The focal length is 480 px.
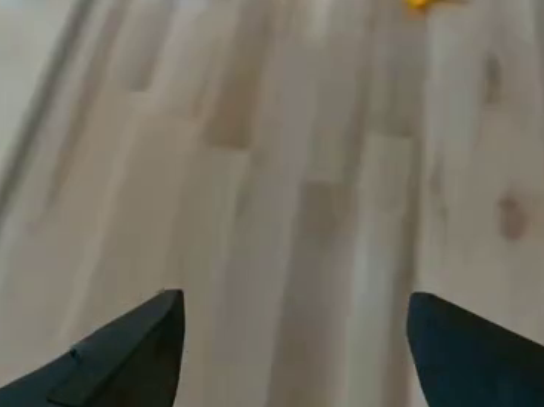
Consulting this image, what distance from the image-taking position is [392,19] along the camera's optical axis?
43.3 cm

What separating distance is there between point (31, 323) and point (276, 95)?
0.25 meters

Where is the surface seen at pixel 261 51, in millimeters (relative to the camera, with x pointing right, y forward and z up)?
(-9, 422, 131)

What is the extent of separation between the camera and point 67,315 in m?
0.33

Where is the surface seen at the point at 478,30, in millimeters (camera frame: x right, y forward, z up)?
(178, 425, 149)

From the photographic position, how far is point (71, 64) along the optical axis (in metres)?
0.42

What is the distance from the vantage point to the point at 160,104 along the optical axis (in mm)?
400

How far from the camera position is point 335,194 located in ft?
1.18

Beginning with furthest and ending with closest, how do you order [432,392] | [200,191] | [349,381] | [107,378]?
[200,191] > [349,381] > [432,392] > [107,378]

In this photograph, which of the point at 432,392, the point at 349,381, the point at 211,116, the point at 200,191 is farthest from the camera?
the point at 211,116

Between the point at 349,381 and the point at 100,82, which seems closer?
the point at 349,381

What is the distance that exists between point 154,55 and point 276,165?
15.3cm

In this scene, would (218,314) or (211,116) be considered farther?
(211,116)

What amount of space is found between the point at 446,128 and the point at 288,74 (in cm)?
13.5

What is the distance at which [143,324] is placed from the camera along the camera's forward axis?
83 mm

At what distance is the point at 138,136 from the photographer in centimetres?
38.7

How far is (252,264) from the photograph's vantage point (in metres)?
0.34

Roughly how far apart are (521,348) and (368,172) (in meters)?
0.30

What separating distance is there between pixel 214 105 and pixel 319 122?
87 mm

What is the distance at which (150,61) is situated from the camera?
420 millimetres

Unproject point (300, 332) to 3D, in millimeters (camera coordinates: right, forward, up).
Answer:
(19, 317, -86)

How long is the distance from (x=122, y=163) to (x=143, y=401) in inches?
12.72

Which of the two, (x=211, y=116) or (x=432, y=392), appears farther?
(x=211, y=116)
